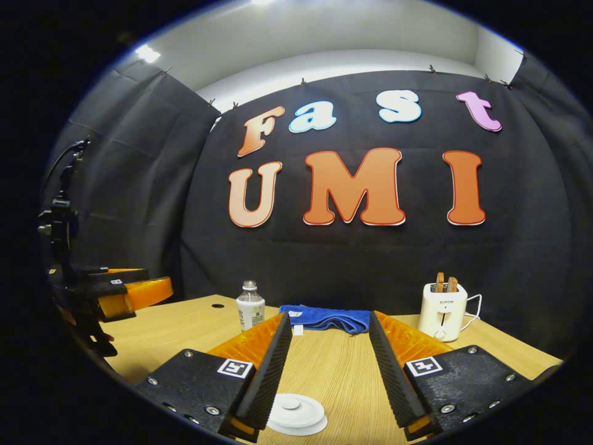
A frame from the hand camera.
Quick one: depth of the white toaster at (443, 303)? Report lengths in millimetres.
320 millimetres
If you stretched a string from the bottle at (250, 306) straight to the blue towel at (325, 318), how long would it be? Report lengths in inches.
12.3 inches
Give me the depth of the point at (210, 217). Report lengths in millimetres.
944 millimetres
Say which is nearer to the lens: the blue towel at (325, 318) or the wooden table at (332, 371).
the wooden table
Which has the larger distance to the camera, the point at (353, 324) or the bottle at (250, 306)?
the point at (353, 324)
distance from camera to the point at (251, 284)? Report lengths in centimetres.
37.3 centimetres
